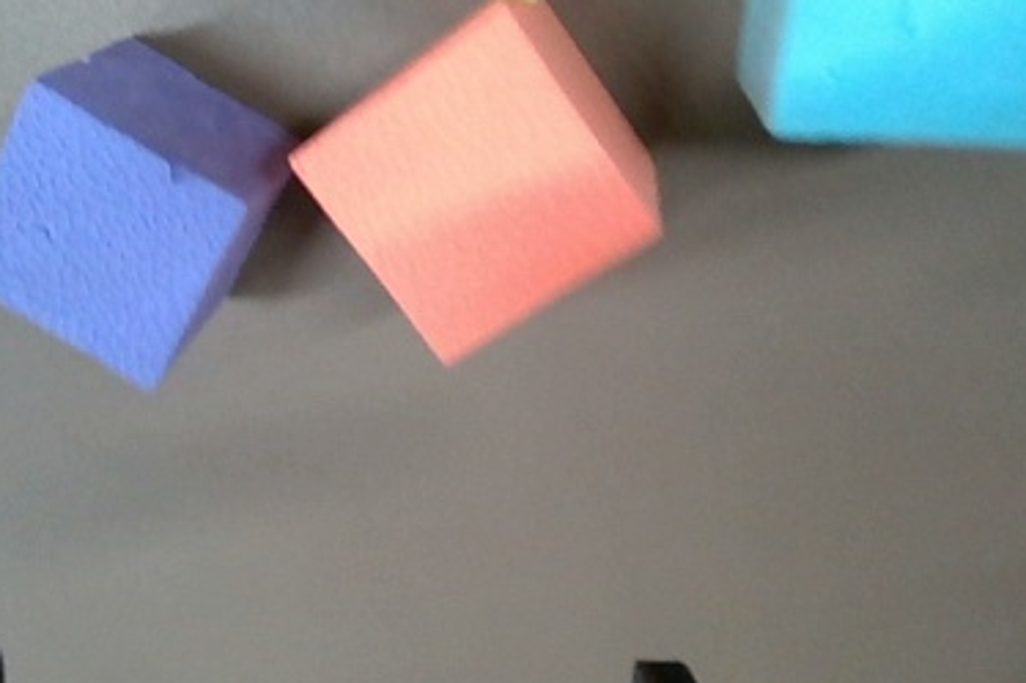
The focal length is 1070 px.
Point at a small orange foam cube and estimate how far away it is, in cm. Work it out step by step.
Position in the image: (492, 179)
Edges: (406, 69), (572, 288)
Size in pixels = √((572 - 406)² + (288 - 69)²) = 275 px
Real size ≈ 6.0 cm
Distance = focal length · real size / size in pixels = 1070 · 6.0 / 275 = 23.3 cm
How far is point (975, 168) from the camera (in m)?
0.27
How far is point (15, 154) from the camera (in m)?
0.25
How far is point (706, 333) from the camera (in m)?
0.30
